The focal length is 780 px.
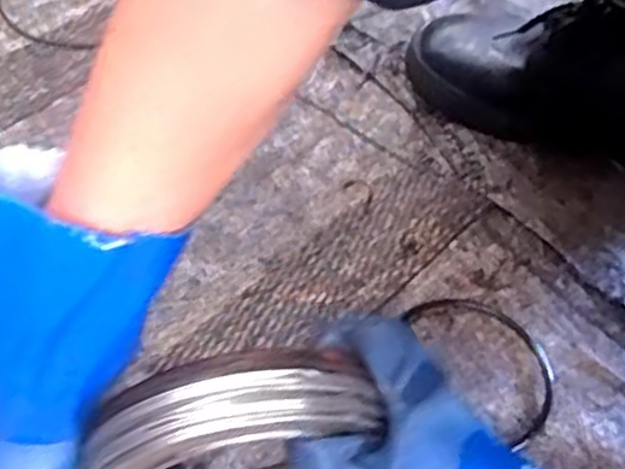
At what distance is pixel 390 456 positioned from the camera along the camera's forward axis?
33.5 cm

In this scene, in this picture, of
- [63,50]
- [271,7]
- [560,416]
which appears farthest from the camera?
[63,50]

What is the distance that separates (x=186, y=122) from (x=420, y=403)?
16.3cm

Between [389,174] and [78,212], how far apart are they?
13.18 inches

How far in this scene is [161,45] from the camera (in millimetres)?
277

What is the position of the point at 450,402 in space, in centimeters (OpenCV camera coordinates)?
(6.1, 7.4, 34.8)

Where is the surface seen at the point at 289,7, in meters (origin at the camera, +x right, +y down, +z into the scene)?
(-0.008, -0.078, 0.271)

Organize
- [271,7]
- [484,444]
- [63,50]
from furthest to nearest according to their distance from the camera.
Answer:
[63,50], [484,444], [271,7]

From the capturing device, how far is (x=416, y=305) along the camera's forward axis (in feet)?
1.77

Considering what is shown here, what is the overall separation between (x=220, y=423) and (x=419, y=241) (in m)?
0.28

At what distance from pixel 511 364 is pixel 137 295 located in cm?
28.4

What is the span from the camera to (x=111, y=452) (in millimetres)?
331

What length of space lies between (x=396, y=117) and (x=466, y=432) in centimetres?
34.4

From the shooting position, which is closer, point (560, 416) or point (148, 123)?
point (148, 123)

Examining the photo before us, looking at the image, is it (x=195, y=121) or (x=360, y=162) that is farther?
(x=360, y=162)

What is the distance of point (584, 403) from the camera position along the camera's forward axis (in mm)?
503

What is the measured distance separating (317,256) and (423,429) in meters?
0.23

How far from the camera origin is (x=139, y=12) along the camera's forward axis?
284 millimetres

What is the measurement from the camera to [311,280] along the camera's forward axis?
541 mm

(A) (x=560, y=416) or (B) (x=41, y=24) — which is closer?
(A) (x=560, y=416)

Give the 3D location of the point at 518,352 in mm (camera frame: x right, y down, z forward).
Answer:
(135, 78, 523)

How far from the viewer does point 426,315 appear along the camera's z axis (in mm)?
534

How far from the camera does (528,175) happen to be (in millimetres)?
611
